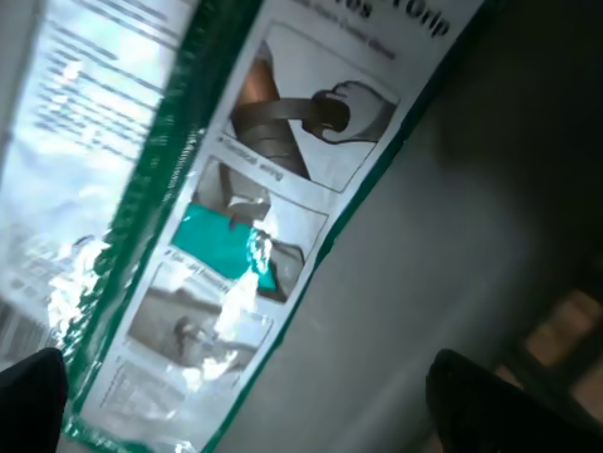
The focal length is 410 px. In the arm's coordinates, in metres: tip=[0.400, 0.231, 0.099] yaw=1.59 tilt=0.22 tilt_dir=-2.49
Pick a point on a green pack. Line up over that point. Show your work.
Green pack: at (216, 253)
Where the gripper would land: (263, 266)
Gap right in the picture ≈ -0.018 m
Gap up in the picture ≈ 0.004 m
Picture right, in the arm's axes = (cos(yaw), sin(yaw)) = (cos(1.59), sin(1.59)) = (-0.019, 1.000)
Picture up, in the arm's axes = (-sin(yaw), cos(yaw)) = (-1.000, -0.019)
Move = gap right × picture right + gap up × picture up = -0.018 × (-0.019, 1.000) + 0.004 × (-1.000, -0.019) = (-0.004, -0.018) m
Target = tip + move = (0.400, 0.231) + (-0.004, -0.018) = (0.396, 0.213) m
Distance to move = √((-0.004)² + (-0.018)²) = 0.018 m
Lined up already (within 0.02 m)? 0.018 < 0.02, so yes
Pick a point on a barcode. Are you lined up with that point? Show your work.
Barcode: at (3, 330)
Where the gripper would land: (263, 266)
Gap right in the picture ≈ -0.122 m
Gap up in the picture ≈ -0.043 m
Picture right, in the arm's axes = (cos(yaw), sin(yaw)) = (cos(1.59), sin(1.59)) = (-0.019, 1.000)
Picture up, in the arm's axes = (-sin(yaw), cos(yaw)) = (-1.000, -0.019)
Move = gap right × picture right + gap up × picture up = -0.122 × (-0.019, 1.000) + (-0.043) × (-1.000, -0.019) = (0.045, -0.121) m
Target = tip + move = (0.400, 0.231) + (0.045, -0.121) = (0.445, 0.110) m
Distance to move = √(0.045² + (-0.121)²) = 0.129 m
Lined up (within 0.02 m)? 0.129 ≥ 0.02, so no
